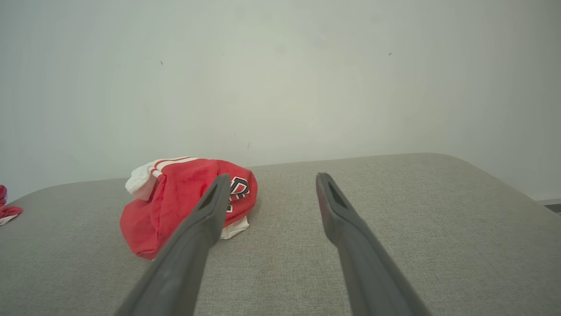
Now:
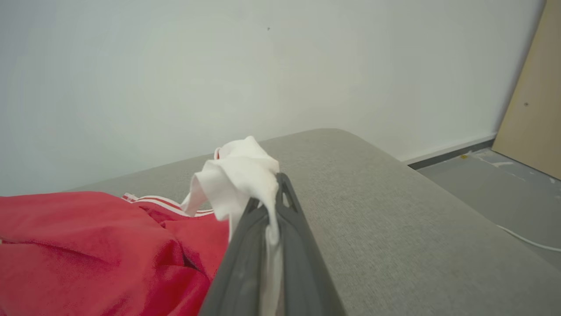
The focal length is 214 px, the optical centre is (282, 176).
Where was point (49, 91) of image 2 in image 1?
[203, 89]
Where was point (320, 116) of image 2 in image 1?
[427, 138]
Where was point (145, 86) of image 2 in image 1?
[275, 94]
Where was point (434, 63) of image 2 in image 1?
out of view
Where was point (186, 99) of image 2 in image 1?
[305, 108]
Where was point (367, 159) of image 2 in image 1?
[500, 188]
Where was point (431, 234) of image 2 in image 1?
out of view
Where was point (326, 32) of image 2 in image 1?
[451, 58]
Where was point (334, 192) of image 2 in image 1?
[473, 213]
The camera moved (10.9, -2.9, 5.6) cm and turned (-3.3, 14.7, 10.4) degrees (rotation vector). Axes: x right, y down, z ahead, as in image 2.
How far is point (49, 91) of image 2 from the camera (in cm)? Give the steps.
In image 1: (203, 89)
Lens distortion: too large to triangulate
Depth by eye ≈ 43.0 cm
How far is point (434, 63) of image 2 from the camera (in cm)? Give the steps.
In image 1: out of view, so can't triangulate
Depth by eye ≈ 63.7 cm
